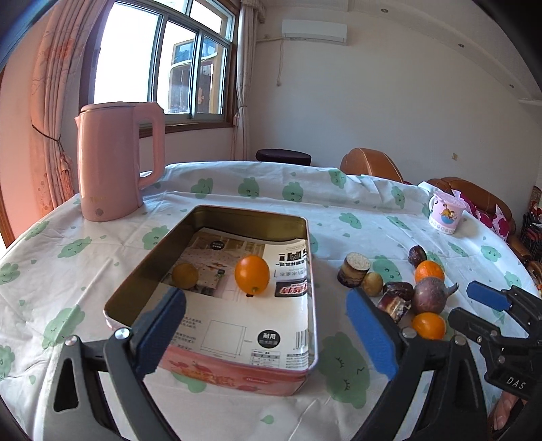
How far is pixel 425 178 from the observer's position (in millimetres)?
2059

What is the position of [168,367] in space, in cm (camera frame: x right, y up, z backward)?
(-7.1, -9.9, -11.6)

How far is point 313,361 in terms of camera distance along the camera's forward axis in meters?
0.100

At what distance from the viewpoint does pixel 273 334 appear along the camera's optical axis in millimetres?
162

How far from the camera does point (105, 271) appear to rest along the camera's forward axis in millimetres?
195

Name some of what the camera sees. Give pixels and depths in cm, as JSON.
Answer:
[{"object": "open pink rectangular tin", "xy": [217, 371], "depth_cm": 10.2}]

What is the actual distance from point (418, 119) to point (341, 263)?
9.043 feet

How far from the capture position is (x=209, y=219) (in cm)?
28.3

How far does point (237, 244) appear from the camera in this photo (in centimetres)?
27.8

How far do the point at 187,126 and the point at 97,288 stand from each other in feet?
5.372

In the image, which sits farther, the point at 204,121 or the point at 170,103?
the point at 204,121

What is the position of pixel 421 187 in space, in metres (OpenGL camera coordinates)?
(0.502, 0.144, -0.518)

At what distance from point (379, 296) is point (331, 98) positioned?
254.7cm

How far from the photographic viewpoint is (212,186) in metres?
0.418

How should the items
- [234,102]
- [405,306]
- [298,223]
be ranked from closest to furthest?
[405,306], [298,223], [234,102]

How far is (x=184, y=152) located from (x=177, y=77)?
693mm

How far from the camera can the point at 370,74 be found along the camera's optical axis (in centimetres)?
171.0

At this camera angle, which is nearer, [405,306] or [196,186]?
[405,306]
